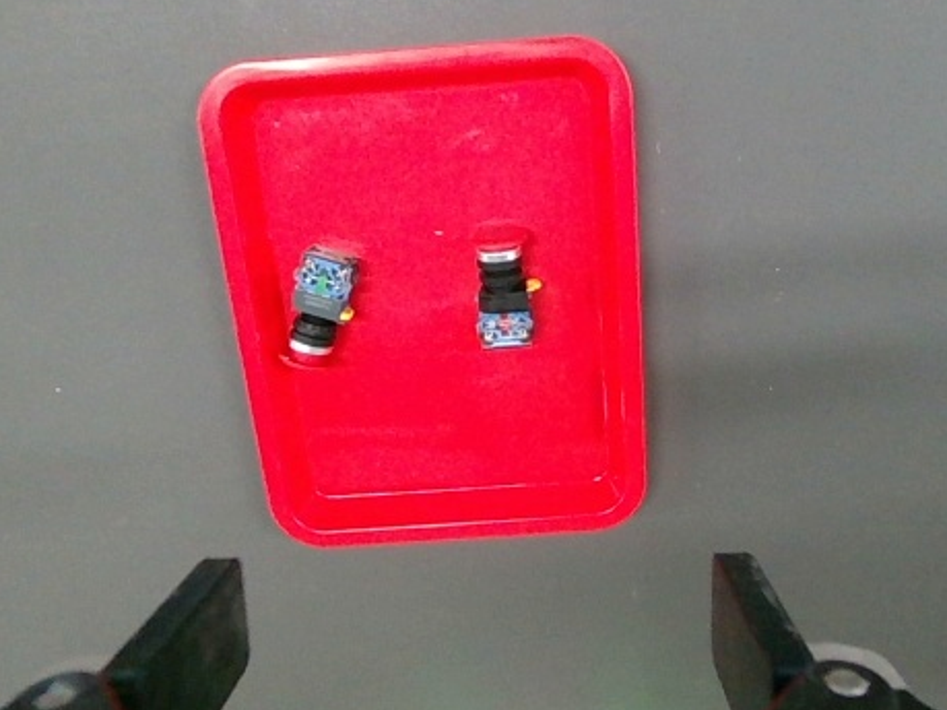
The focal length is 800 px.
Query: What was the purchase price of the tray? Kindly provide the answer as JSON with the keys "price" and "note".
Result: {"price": null, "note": "The price cannot be determined from the photo."}
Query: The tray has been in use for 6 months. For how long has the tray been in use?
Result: 6 months.
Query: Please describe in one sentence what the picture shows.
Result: The picture shows a red rectangular tray on a grey surface, holding two push-button switch assemblies with black bodies and red caps, with two dark gripper fingers visible at the bottom edge.
Query: Where's the tray at x=423, y=153 relative to you, gripper frame, all three ways? [cm] Answer in a sentence.
Result: Reaching the tray at x=423, y=153 means the fingers travel 6.0 cm to the left, 12.9 cm up and 36.2 cm forward.
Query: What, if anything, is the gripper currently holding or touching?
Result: Nothing.
